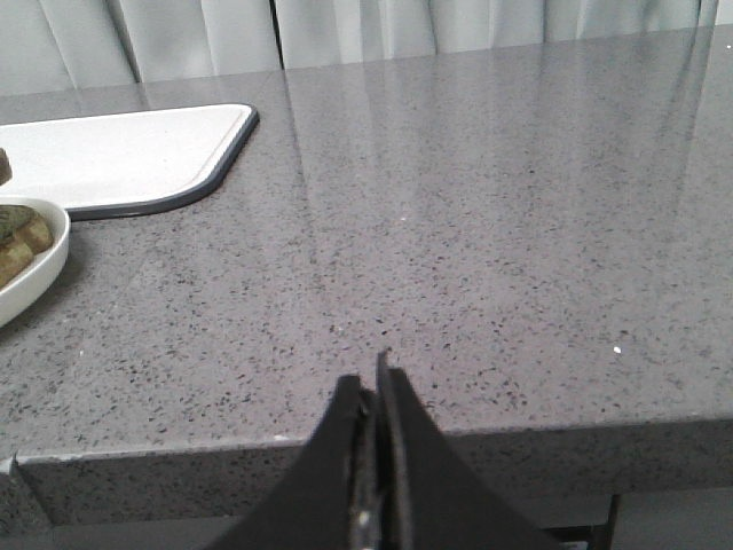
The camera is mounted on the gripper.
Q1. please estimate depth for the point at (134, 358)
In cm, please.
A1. 24.5

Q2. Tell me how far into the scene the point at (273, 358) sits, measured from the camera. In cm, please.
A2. 23.6

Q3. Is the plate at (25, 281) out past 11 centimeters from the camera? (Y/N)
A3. Y

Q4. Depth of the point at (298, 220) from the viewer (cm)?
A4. 34.8

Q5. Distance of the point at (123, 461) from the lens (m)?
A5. 0.200

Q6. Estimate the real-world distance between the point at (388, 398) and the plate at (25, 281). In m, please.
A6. 0.243

